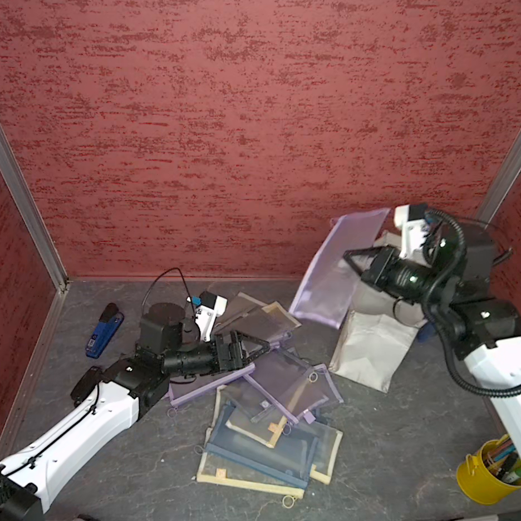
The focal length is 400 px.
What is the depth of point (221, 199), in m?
1.041
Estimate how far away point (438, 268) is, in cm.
53.8
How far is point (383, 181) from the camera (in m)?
1.000
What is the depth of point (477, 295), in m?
0.534
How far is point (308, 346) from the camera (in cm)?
108.3
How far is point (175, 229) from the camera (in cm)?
111.7
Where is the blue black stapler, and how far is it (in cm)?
(111, 316), 108.1 cm
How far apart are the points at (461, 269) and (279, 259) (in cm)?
71.9
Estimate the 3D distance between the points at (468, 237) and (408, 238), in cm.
11.3
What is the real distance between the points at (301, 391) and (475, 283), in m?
0.517
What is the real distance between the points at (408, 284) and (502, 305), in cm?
12.3
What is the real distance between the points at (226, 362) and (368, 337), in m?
0.408
